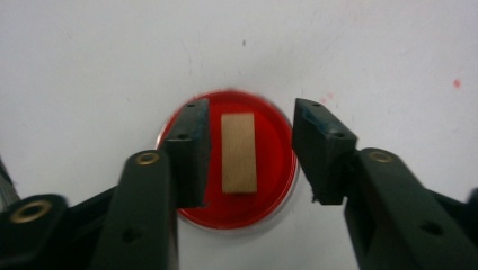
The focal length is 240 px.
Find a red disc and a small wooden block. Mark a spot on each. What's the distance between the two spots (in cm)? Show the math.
Red disc: at (232, 210), depth: about 12.5 cm
Small wooden block: at (239, 177), depth: about 12.1 cm
Difference across the image: about 1.8 cm
Depth difference = 12.5 - 12.1 = 0.4 cm
Distance = sqrt(difference across the image^2 + depth difference^2) = sqrt(1.8^2 + 0.4^2) = 1.8 cm
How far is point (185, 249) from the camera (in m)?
0.13
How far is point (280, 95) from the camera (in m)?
0.15
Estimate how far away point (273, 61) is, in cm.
15.7
